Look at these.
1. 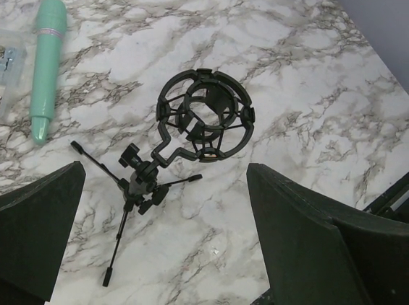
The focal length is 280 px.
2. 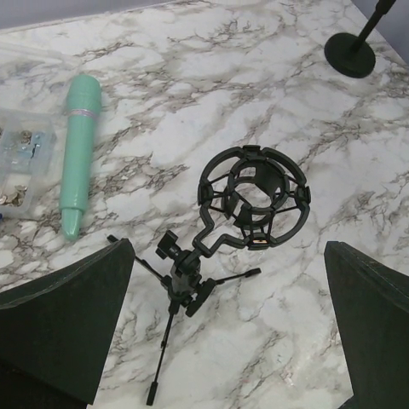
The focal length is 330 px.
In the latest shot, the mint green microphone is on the left.
